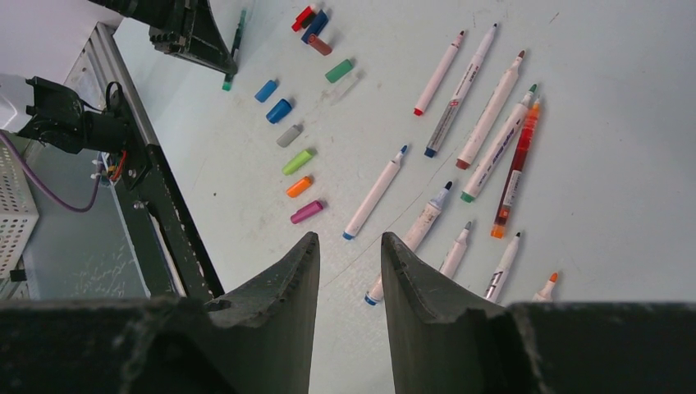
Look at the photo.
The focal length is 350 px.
Relative to my gripper, is the red-and-orange thin plastic pen located at (533, 115) on the left or the right?
right

Measure the sideways offset of the white-barrelled pen located at (455, 254) from the jaws. Report lengths in cm.
right: 9.2 centimetres

In which lateral direction, left or right, does the dark blue cap located at (281, 110) sit relative to the gripper?
left

How far away from the viewer does the white-barrelled pen located at (455, 254) sit? Report lengths in cm.
about 30.8 centimetres

